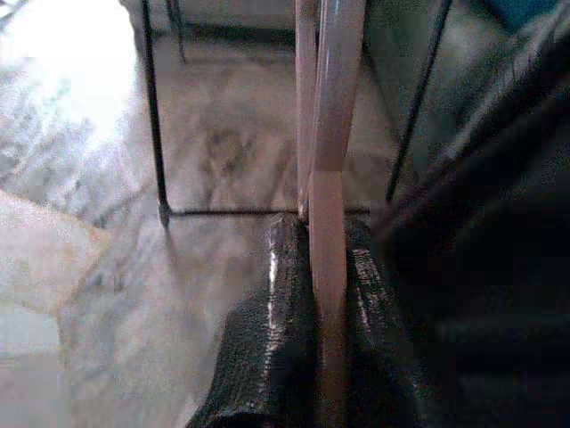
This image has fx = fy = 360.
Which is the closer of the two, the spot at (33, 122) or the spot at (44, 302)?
The spot at (44, 302)

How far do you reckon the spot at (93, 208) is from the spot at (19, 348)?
31.3 centimetres

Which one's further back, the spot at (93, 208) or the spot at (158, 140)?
The spot at (93, 208)

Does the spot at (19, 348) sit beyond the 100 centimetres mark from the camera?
No

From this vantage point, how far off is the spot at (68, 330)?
67.3 centimetres

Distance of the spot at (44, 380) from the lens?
62.3 centimetres

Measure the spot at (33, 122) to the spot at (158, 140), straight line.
48.1 centimetres

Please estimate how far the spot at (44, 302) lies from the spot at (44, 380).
14.5 centimetres

